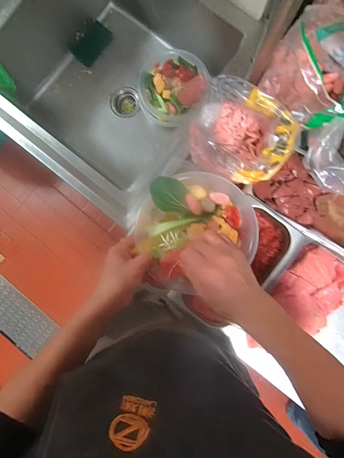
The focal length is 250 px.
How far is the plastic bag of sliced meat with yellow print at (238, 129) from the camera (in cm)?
52.4
